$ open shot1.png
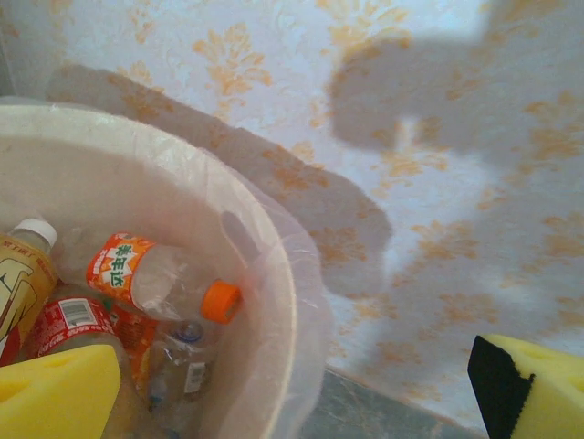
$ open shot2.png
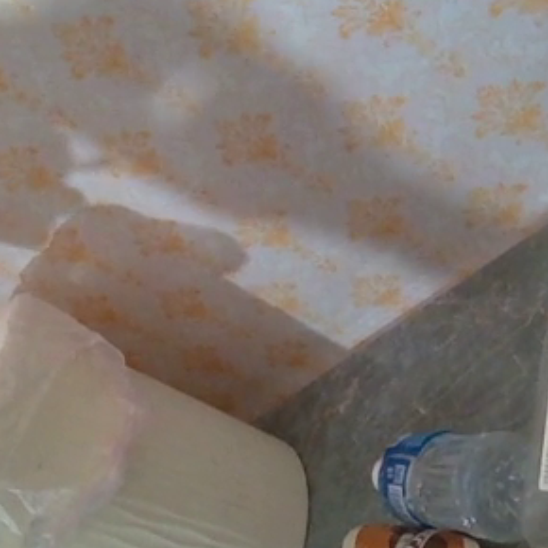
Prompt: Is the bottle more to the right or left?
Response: Right

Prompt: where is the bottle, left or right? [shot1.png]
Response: Left

